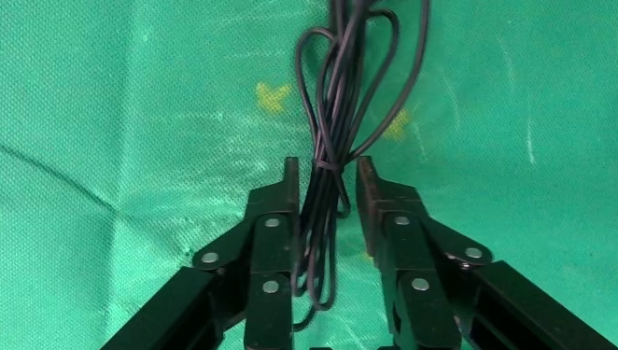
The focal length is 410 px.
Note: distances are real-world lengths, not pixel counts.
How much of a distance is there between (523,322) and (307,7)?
13.7 centimetres

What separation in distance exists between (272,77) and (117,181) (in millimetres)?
79

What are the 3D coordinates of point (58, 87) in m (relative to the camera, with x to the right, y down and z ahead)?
(-0.099, -0.035, 0.157)

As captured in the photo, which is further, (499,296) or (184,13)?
(184,13)

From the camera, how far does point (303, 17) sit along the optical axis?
0.546 feet

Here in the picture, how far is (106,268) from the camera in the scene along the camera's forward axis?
17.9 centimetres

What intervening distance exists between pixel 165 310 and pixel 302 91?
113mm

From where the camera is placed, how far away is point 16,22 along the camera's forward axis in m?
0.149

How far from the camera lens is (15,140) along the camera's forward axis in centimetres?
15.9

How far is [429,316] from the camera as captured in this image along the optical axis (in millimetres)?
78

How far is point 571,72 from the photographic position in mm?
191

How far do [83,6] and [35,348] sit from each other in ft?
0.494

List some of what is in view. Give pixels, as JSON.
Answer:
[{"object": "cord", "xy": [334, 95]}]

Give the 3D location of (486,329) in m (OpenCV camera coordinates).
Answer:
(0.040, 0.034, 0.091)

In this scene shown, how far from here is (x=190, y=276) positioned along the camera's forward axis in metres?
0.089

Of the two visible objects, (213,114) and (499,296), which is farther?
(213,114)

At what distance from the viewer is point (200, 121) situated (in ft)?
0.558

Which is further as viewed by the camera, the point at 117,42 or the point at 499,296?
the point at 117,42
